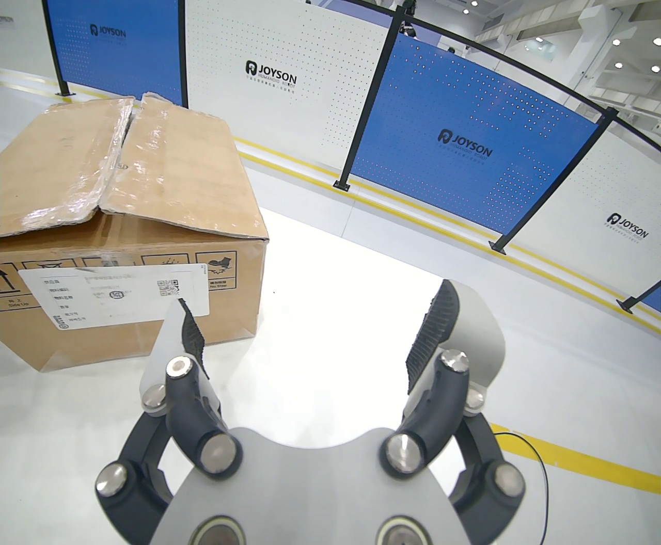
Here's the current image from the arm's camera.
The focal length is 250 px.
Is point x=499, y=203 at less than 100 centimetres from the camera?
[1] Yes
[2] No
[2] No
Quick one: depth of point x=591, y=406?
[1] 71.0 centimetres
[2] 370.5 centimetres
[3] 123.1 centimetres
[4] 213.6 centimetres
[3] 123.1 centimetres
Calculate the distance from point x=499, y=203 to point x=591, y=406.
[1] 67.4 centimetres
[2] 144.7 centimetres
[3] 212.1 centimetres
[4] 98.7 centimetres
[2] 144.7 centimetres
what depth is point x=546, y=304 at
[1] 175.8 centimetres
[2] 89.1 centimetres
[1] 175.8 centimetres
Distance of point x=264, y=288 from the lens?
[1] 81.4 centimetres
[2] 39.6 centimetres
[2] 39.6 centimetres
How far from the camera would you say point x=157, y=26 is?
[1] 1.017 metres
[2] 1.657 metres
[2] 1.657 metres
